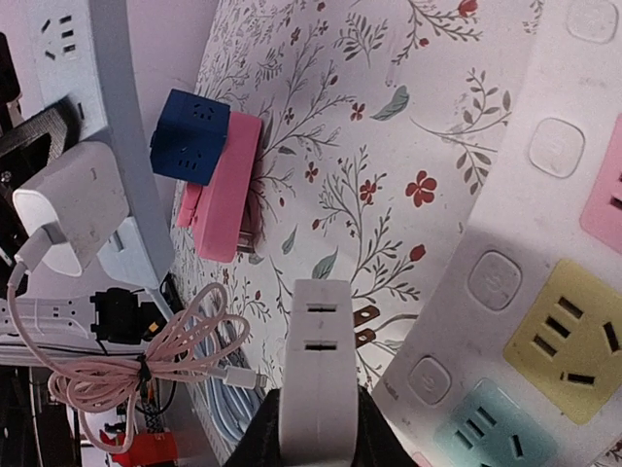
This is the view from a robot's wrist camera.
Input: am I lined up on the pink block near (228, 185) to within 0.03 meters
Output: no
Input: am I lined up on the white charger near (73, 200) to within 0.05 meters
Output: no
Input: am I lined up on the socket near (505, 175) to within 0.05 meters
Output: no
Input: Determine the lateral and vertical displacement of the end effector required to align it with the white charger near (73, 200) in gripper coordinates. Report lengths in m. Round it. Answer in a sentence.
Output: The gripper should go 0.09 meters to the left and 0.05 meters up.
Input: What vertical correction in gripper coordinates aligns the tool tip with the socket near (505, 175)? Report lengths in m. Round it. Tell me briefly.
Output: It's 0.07 meters up in the gripper's frame.
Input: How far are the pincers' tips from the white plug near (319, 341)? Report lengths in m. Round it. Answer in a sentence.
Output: Measured at the fingertips, my distance to the white plug near (319, 341) is 0.03 meters.
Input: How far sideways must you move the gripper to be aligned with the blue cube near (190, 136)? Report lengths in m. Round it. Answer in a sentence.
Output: The lateral offset of the blue cube near (190, 136) from the gripper fingertips is 0.10 meters to the left.
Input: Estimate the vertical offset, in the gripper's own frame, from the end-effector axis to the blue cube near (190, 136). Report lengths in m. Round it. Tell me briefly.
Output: Shift 0.05 meters up.
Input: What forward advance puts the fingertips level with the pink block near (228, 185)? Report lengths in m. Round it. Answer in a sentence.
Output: Along the gripper's pointing direction, the pink block near (228, 185) lies ahead of the fingertips by 0.20 meters.
